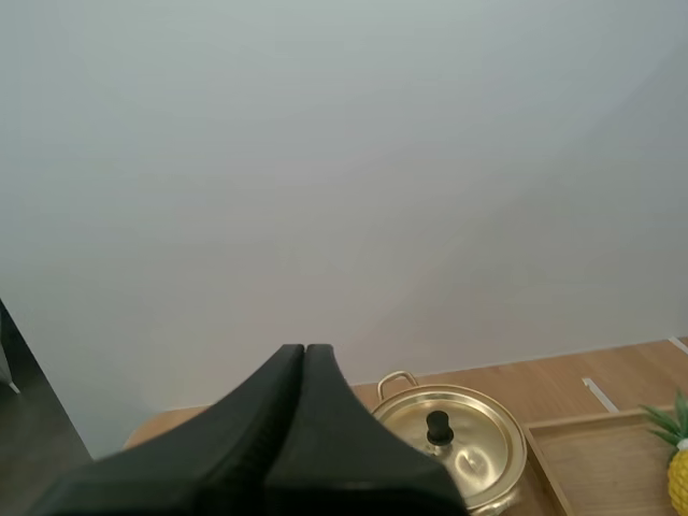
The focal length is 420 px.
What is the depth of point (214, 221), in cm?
54.3
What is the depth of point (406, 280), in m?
0.58
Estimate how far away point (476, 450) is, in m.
0.41
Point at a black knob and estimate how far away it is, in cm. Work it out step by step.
Position in the image: (441, 434)
Opposite edges: (438, 410), (440, 445)
Size in pixels = √((440 - 438)² + (445 - 410)²) = 35 px
Real size ≈ 3.3 cm
Distance = focal length · real size / size in pixels = 420 · 3.3 / 35 = 39.6 cm
